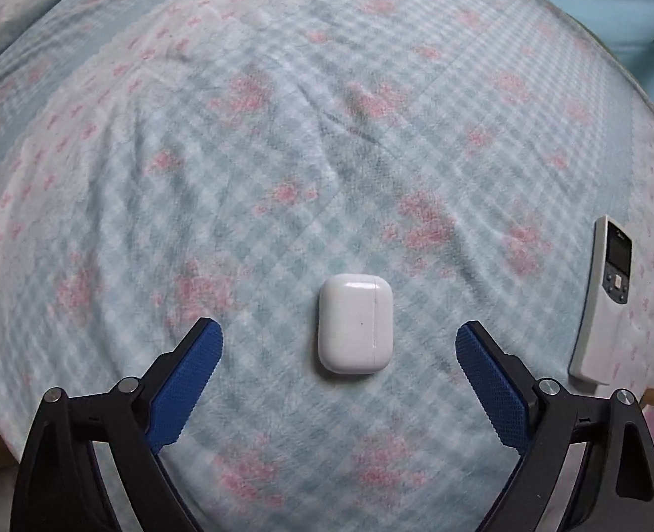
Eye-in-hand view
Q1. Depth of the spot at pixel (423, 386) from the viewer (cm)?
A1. The spot at pixel (423, 386) sits about 18.1 cm away.

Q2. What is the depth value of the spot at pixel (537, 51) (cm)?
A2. It's roughly 24.8 cm from the lens.

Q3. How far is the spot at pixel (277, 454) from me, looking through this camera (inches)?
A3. I'd say 6.5 in.

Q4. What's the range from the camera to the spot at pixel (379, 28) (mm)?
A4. That's 232 mm.

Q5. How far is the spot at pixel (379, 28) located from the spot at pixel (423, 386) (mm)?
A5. Roughly 314 mm in a straight line.

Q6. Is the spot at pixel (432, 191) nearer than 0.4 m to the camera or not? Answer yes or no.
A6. Yes

